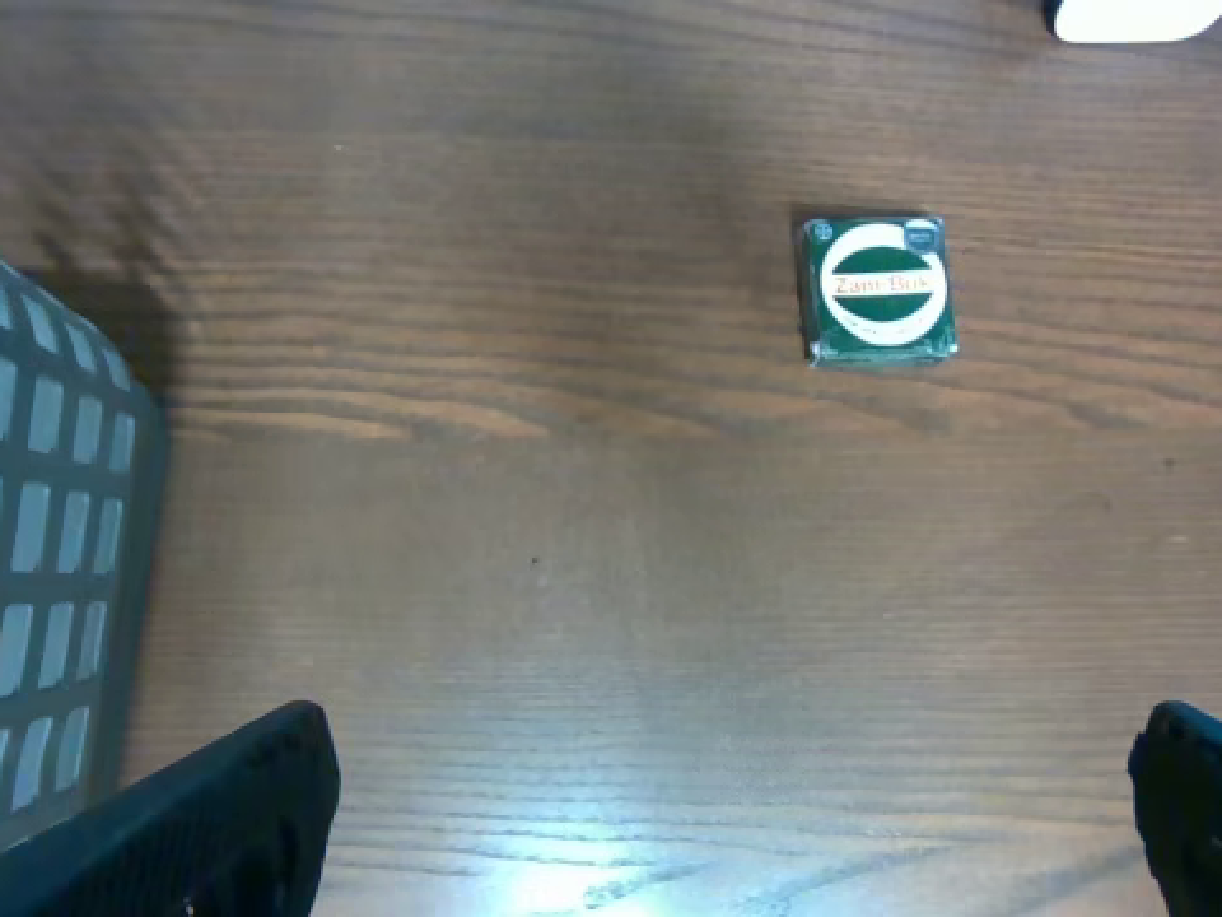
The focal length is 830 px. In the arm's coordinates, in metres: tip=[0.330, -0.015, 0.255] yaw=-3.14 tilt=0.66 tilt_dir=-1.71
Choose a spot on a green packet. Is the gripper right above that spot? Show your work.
Green packet: at (877, 291)
Spot straight below the gripper: (655, 657)
Offset right in the image: about 0.091 m
Offset up in the image: about 0.158 m
Image right, in the arm's axes = (cos(yaw), sin(yaw)) = (cos(-3.14), sin(-3.14)) = (-1.000, -0.002)
Image up, in the arm's axes = (-sin(yaw), cos(yaw)) = (0.002, -1.000)
Move = offset right * image right + offset up * image up = 0.091 * (-1.000, -0.002) + 0.158 * (0.002, -1.000) = (-0.091, -0.158) m
Goal = tip + move = (0.330, -0.015) + (-0.091, -0.158) = (0.239, -0.173) m
Length of the move = sqrt((-0.091)^2 + (-0.158)^2) = 0.182 m
Lined up (within 0.02 m)? 0.182 >= 0.02, so no
